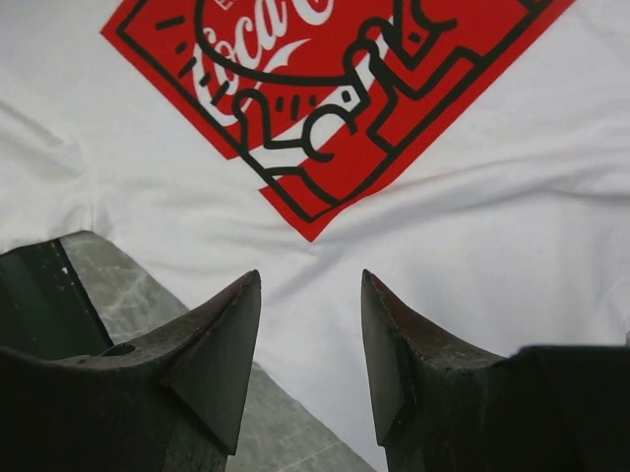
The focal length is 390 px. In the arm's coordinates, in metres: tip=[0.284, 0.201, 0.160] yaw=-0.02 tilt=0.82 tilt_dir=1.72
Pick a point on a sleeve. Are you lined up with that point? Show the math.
Sleeve: at (46, 186)
Spot straight below the gripper: (352, 244)
Offset right in the image: about -0.268 m
Offset up in the image: about 0.047 m
Image right, in the arm's axes = (cos(yaw), sin(yaw)) = (cos(-0.02), sin(-0.02)) = (1.000, -0.020)
Image up, in the arm's axes = (-sin(yaw), cos(yaw)) = (0.020, 1.000)
Move = offset right * image right + offset up * image up = -0.268 * (1.000, -0.020) + 0.047 * (0.020, 1.000) = (-0.267, 0.052) m
Target = tip + move = (0.284, 0.201) + (-0.267, 0.052) = (0.017, 0.253) m
Distance to move = sqrt((-0.267)^2 + 0.052^2) = 0.272 m
Lined up (within 0.02 m)? 0.272 >= 0.02, so no
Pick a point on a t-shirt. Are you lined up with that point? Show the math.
T-shirt: at (436, 145)
Spot straight below the gripper: (352, 244)
Offset right in the image: about 0.061 m
Offset up in the image: about 0.072 m
Image right, in the arm's axes = (cos(yaw), sin(yaw)) = (cos(-0.02), sin(-0.02)) = (1.000, -0.020)
Image up, in the arm's axes = (-sin(yaw), cos(yaw)) = (0.020, 1.000)
Move = offset right * image right + offset up * image up = 0.061 * (1.000, -0.020) + 0.072 * (0.020, 1.000) = (0.062, 0.071) m
Target = tip + move = (0.284, 0.201) + (0.062, 0.071) = (0.346, 0.272) m
Distance to move = sqrt(0.062^2 + 0.071^2) = 0.094 m
Lined up (within 0.02 m)? 0.094 >= 0.02, so no
